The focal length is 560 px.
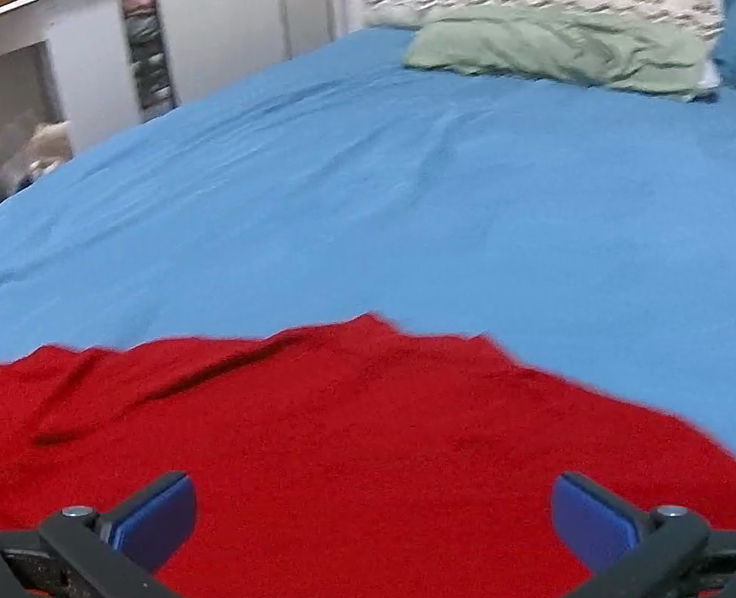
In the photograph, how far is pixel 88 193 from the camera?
2.096 ft

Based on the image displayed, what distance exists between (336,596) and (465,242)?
318 millimetres

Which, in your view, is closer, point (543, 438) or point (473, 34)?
point (543, 438)

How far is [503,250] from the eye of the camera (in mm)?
439

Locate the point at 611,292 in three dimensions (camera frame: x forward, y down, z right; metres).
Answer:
(0.383, -0.008, 0.179)

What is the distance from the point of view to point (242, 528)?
0.779 feet

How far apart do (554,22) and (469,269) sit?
85.7 centimetres

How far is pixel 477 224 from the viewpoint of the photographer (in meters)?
0.483

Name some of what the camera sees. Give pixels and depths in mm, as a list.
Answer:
- blue bed sheet [437, 199]: 533 mm

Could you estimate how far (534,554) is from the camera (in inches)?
8.27

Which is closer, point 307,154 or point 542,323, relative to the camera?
point 542,323

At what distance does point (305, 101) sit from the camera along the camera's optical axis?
90.4cm

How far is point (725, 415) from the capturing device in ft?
0.882

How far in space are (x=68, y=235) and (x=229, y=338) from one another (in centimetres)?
30.9

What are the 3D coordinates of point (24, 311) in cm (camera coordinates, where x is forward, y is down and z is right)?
(42.0, 0.4, -30.0)

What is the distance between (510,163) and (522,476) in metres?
0.442

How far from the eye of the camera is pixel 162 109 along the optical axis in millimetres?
1207

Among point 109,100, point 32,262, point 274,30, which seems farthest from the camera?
point 274,30
